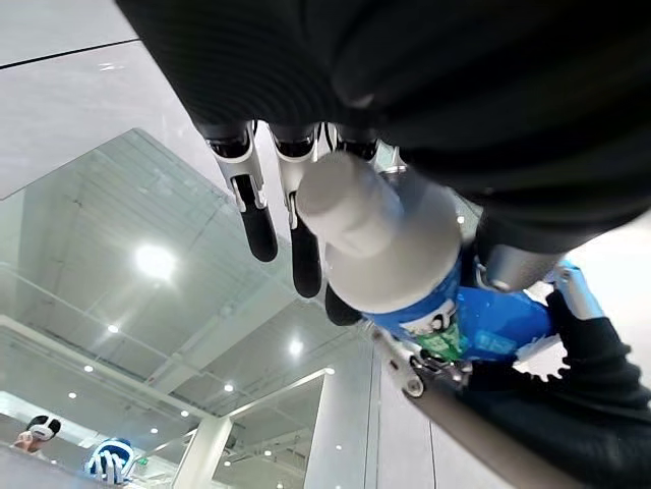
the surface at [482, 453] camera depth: 16.5 centimeters
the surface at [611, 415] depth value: 14.7 centimeters
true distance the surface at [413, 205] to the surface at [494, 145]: 5.9 centimeters
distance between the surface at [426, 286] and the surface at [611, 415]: 11.7 centimeters
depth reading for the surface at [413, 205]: 11.0 centimeters
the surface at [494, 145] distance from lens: 5.1 centimeters
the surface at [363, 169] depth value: 9.6 centimeters
